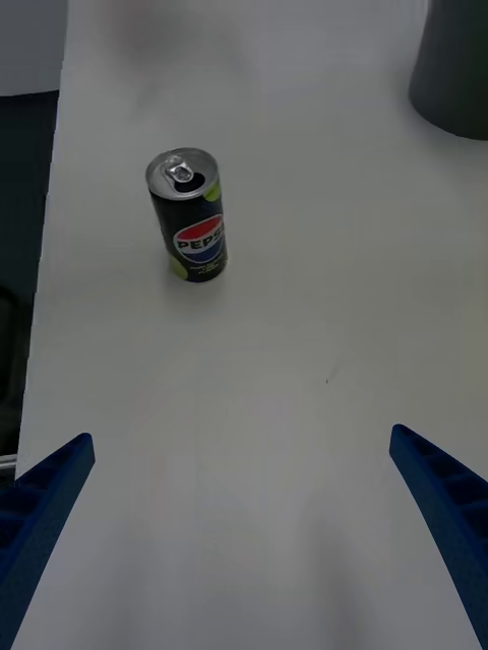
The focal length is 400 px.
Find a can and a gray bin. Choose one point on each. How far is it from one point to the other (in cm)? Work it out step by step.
Can: at (191, 216), depth ≈ 28.2 cm
Gray bin: at (452, 71), depth ≈ 40.7 cm
Gap across the image ≈ 31.5 cm
Depth gap = 40.7 − 28.2 = 12.5 cm
Distance = √(gap across the image² + depth gap²) = √(31.5² + 12.5²) = 33.9 cm
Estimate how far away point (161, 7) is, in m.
0.593
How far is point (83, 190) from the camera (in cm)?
40.7
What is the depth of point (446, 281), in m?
0.353
